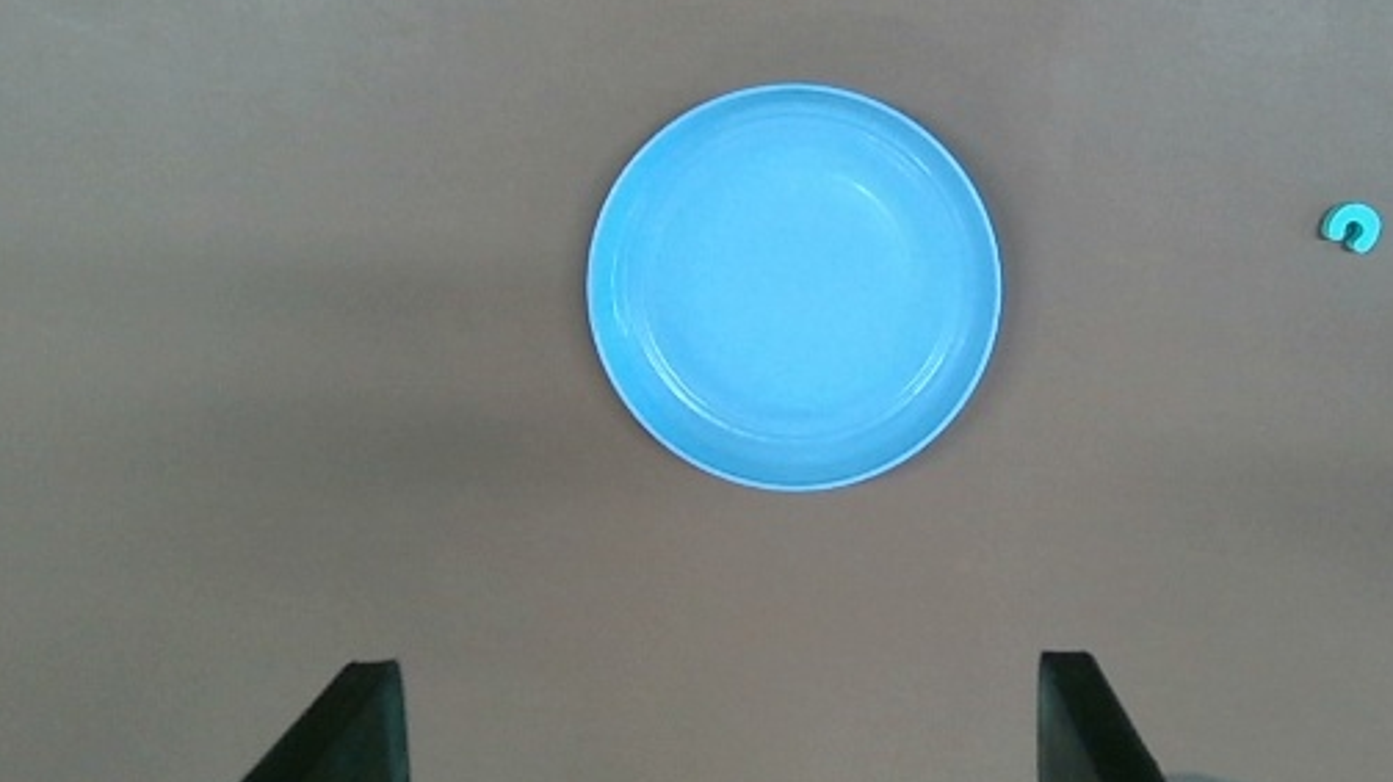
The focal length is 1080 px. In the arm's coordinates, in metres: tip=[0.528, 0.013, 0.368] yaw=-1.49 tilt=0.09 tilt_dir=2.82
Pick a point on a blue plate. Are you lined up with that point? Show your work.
Blue plate: pixel (797, 277)
Spot straight below the gripper: (801, 275)
Error right in the picture ≈ -0.002 m
Error up in the picture ≈ -0.001 m
Picture right, in the arm's axes = (cos(yaw), sin(yaw)) = (cos(-1.49), sin(-1.49)) = (0.081, -0.997)
Picture up, in the arm's axes = (-sin(yaw), cos(yaw)) = (0.997, 0.081)
Move = error right * picture right + error up * picture up = -0.002 * (0.081, -0.997) + (-0.001) * (0.997, 0.081) = (-0.001, 0.002) m
Target = tip + move = (0.528, 0.013) + (-0.001, 0.002) = (0.527, 0.015) m
Length of the move = sqrt((-0.001)^2 + 0.002^2) = 0.002 m
Lined up (within 0.02 m)? 0.002 < 0.02, so yes
